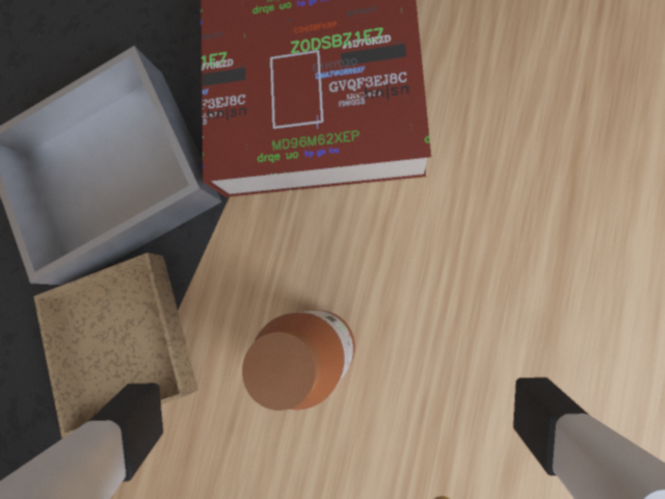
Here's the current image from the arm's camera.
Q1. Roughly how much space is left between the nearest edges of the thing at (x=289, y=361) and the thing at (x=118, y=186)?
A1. ~0.095 metres.

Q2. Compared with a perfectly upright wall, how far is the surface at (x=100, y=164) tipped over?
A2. ~90 degrees.

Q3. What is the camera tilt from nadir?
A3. ~12 degrees.

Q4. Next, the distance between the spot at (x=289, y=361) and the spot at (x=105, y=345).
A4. ~0.173 metres.

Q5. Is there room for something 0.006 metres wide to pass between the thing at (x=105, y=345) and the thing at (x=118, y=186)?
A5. Nope.

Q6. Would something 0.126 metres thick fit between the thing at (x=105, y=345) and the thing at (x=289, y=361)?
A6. Nope.

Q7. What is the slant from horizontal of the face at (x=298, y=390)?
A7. ~0 degrees.

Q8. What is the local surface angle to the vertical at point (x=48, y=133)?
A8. ~1 degree.

